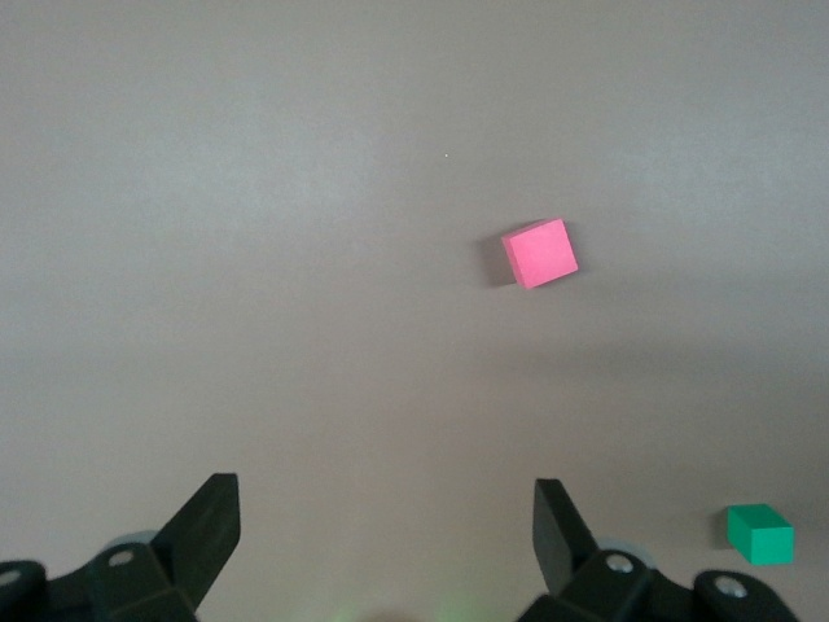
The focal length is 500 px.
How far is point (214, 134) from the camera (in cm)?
58.2
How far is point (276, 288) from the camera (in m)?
0.61
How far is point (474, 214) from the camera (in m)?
0.59
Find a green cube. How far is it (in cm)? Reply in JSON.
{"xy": [760, 534], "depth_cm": 60.0}
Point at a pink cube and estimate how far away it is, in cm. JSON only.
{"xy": [539, 252], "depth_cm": 53.8}
